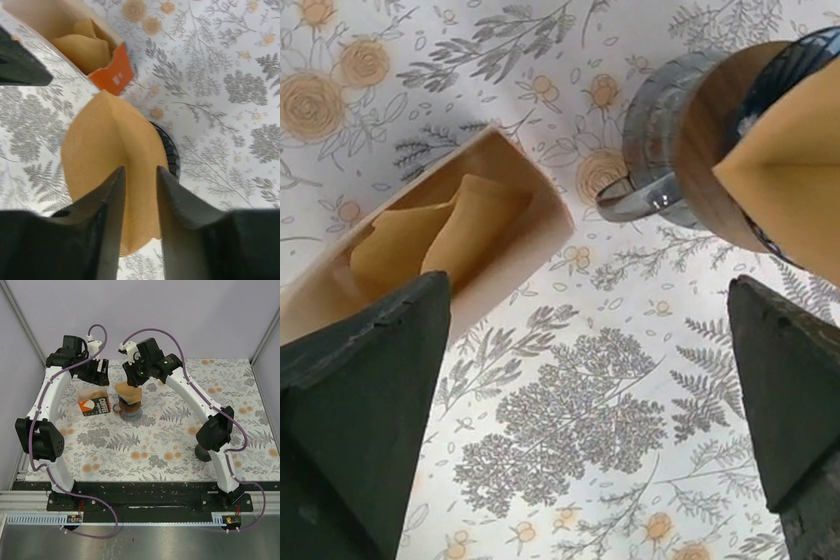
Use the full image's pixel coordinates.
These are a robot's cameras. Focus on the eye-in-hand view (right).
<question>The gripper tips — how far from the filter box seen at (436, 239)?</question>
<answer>About 120 mm</answer>
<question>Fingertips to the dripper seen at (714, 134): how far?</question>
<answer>About 134 mm</answer>
